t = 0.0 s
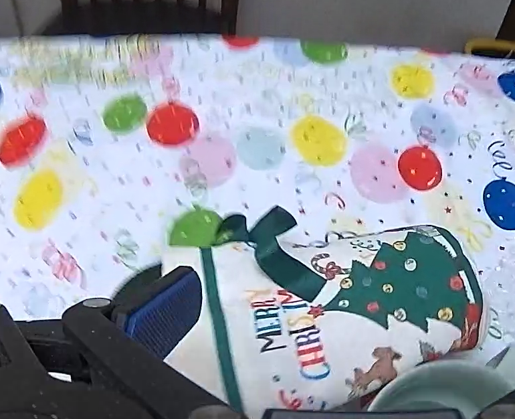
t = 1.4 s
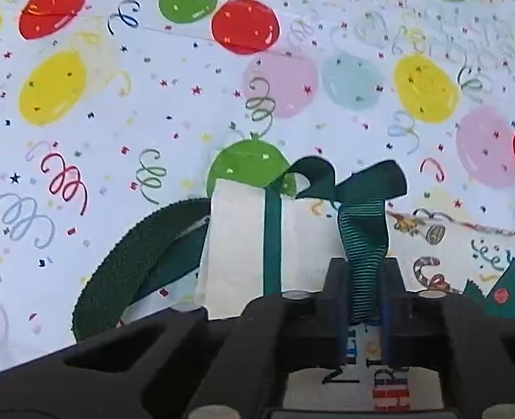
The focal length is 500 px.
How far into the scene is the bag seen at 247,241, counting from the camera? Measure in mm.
170 millimeters

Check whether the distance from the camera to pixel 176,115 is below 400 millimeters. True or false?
true

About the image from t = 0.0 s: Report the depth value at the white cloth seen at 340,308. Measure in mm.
234 millimeters

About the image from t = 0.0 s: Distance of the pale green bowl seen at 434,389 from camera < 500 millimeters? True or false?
true

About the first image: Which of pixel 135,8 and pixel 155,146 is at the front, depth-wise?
pixel 155,146

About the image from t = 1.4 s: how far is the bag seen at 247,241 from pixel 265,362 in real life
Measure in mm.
90 millimeters

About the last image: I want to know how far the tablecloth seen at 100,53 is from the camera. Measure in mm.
269 millimeters

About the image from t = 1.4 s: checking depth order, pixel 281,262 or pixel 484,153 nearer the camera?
pixel 281,262

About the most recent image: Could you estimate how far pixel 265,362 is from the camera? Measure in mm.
81 millimeters

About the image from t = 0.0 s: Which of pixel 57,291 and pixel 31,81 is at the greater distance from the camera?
pixel 31,81

